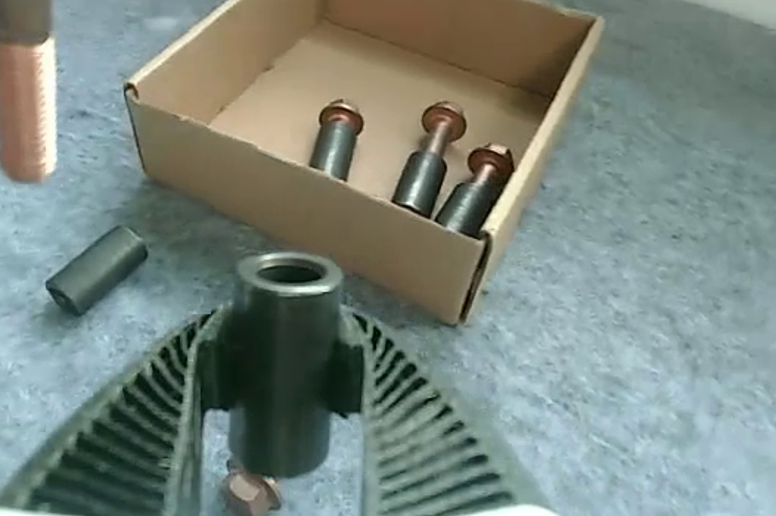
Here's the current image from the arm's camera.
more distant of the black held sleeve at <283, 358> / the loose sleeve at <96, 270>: the loose sleeve
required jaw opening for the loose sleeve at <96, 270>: 0.7 inches
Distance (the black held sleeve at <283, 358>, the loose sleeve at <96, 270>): 5.9 inches
